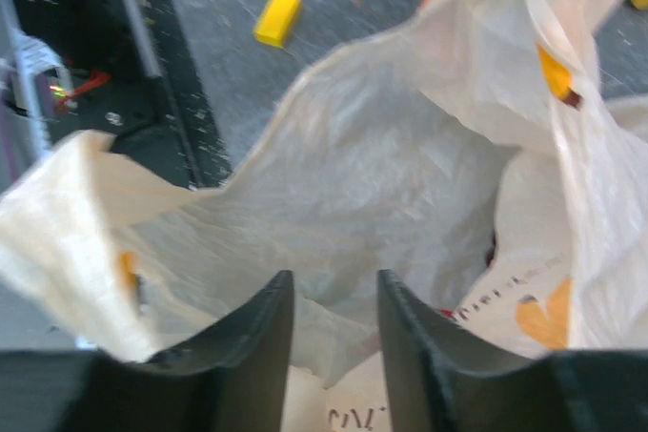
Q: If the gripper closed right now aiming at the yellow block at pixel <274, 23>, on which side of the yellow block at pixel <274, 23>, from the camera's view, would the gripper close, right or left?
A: right
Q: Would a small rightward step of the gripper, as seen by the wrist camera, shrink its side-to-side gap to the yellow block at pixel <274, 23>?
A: no
